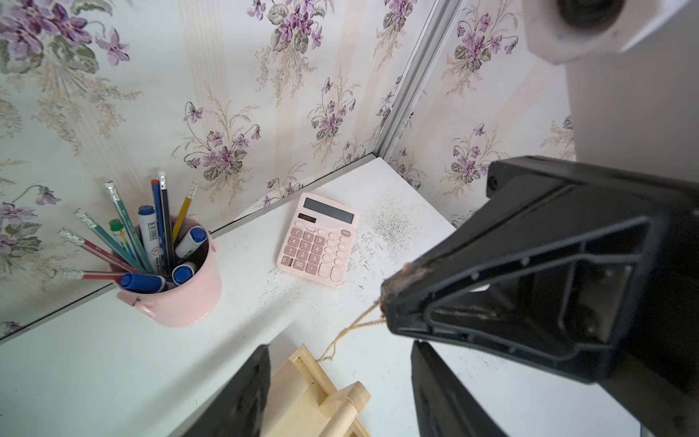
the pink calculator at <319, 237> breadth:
11.7 centimeters
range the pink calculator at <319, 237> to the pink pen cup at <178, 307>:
22.6 centimeters
